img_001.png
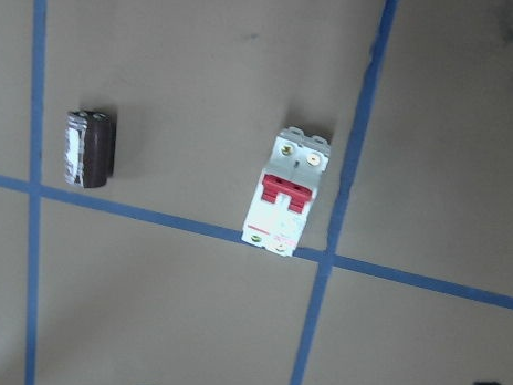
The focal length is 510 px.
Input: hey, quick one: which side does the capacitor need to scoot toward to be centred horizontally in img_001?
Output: Right
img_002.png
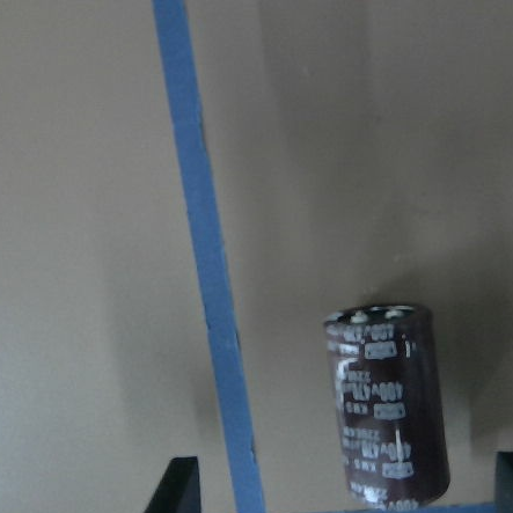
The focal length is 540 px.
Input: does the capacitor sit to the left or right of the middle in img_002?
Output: Right
